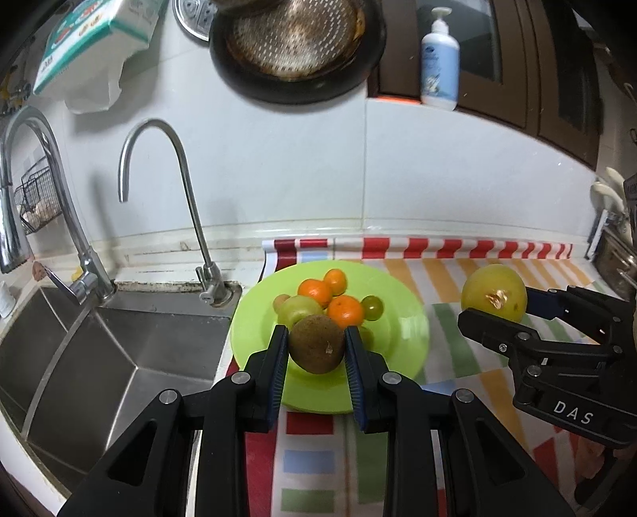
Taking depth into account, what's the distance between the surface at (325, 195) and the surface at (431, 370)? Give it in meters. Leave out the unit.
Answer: 0.275
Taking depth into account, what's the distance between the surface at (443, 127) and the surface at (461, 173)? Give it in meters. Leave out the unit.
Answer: 0.083
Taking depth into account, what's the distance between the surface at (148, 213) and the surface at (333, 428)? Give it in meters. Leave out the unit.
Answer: 0.439
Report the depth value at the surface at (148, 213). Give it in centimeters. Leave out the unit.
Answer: 36.2
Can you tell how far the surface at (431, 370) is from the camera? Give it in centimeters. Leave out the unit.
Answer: 21.9
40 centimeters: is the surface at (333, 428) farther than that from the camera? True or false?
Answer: False.
